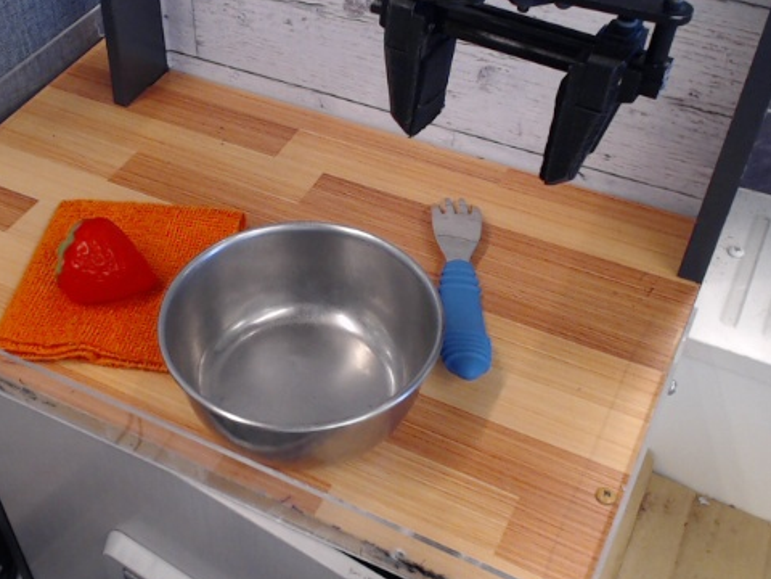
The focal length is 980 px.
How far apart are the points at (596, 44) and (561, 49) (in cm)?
1.1
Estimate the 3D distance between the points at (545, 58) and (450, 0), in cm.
3.8
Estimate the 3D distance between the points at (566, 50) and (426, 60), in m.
0.049
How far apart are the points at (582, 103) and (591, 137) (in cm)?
1.3
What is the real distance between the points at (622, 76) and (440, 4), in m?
0.064
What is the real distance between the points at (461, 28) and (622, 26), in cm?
5.1
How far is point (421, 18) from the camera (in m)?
0.318
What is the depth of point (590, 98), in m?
0.301
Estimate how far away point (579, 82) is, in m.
0.300
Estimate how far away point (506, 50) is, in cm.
31.8
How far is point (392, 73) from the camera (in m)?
0.337
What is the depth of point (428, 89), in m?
0.347
